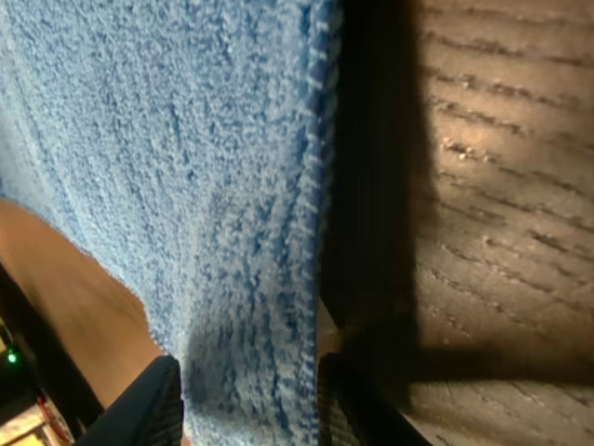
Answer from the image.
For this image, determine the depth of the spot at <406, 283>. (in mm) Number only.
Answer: 73
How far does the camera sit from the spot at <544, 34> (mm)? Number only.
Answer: 45
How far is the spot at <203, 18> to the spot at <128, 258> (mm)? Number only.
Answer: 93
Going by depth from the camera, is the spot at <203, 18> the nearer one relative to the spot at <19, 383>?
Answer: yes
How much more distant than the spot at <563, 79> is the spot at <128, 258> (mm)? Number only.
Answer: 103
